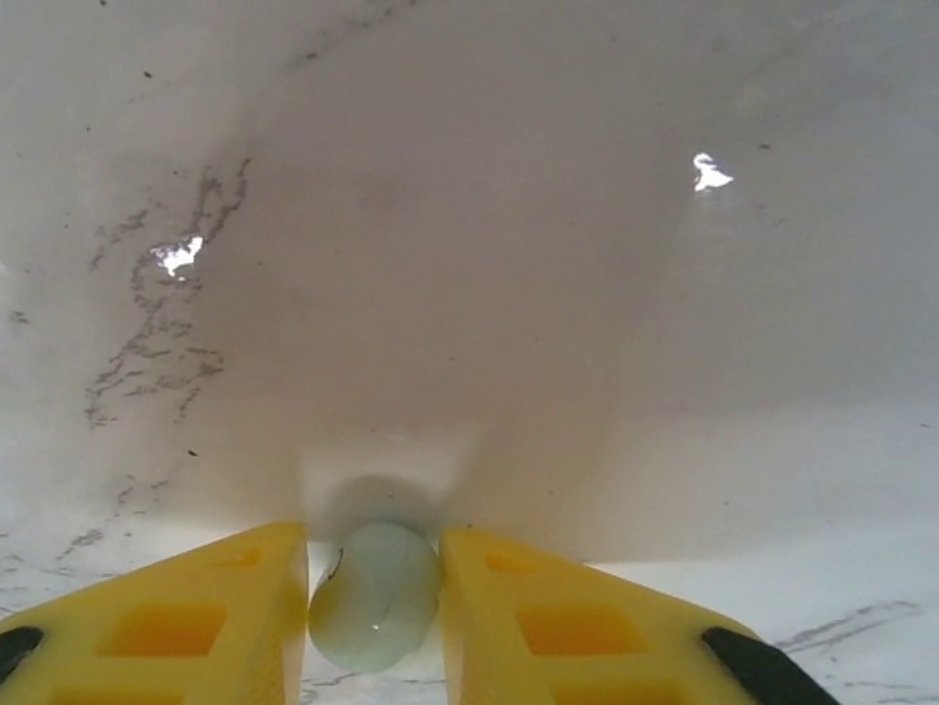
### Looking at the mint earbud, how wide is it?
Approximately 15 millimeters.

